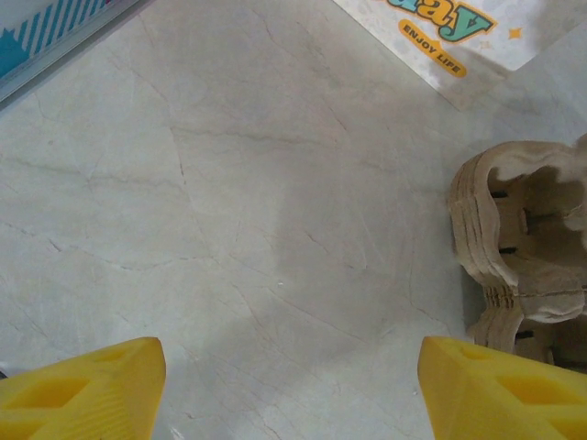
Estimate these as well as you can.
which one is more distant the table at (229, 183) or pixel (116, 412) The table at (229, 183).
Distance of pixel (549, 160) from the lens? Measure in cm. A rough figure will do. 26 centimetres.
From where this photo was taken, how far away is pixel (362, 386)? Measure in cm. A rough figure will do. 28 centimetres.
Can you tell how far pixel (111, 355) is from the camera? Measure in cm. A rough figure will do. 8 centimetres.
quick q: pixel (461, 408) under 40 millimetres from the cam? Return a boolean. False
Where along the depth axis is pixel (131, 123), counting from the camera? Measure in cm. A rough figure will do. 28 centimetres.
